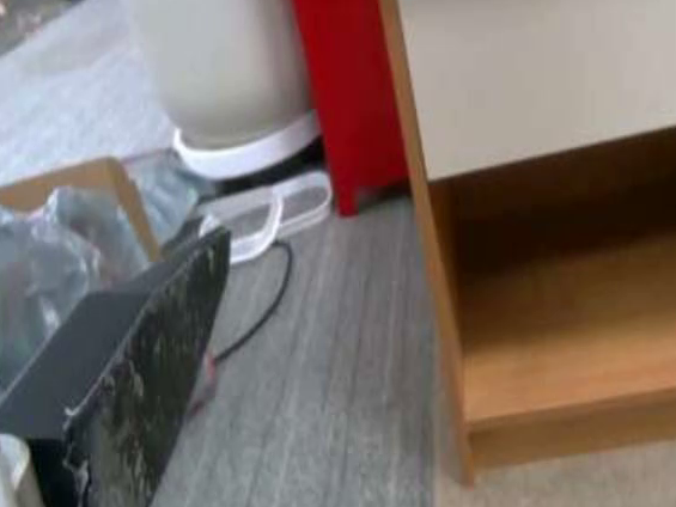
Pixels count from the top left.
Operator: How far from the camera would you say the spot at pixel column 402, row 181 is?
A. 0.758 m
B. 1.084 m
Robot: B.
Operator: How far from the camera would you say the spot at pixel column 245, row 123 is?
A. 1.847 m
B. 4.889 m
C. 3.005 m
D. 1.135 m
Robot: D.
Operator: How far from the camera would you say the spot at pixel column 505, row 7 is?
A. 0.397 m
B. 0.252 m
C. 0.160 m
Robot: A.
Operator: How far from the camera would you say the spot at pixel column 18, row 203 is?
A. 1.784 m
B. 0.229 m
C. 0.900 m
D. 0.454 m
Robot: C.
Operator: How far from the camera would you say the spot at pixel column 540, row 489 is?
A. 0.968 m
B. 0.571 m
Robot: B.
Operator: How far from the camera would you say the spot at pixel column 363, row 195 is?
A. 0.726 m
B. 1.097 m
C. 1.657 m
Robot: B.
